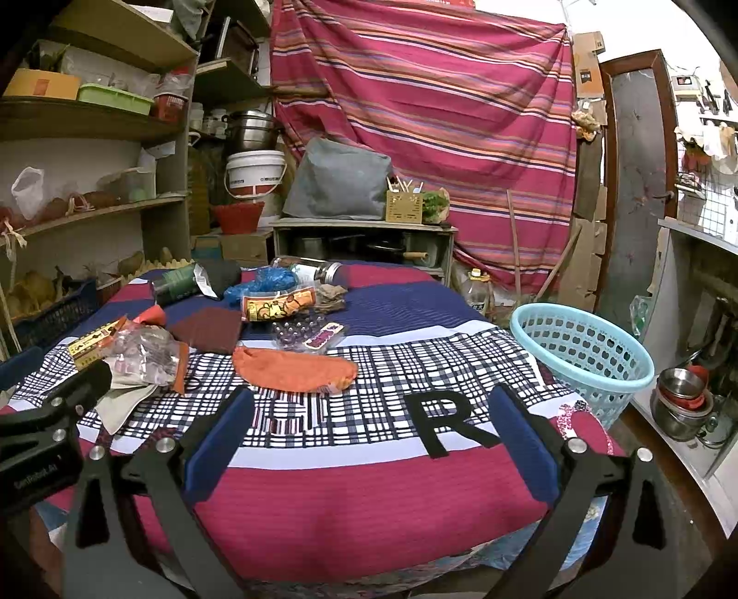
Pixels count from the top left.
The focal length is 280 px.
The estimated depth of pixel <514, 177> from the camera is 1.44 m.
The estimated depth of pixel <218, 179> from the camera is 1.19 m.
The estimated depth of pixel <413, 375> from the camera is 0.28 m.
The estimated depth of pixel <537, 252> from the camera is 1.57 m.
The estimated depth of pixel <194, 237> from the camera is 0.97 m.
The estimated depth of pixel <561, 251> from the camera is 1.56 m.
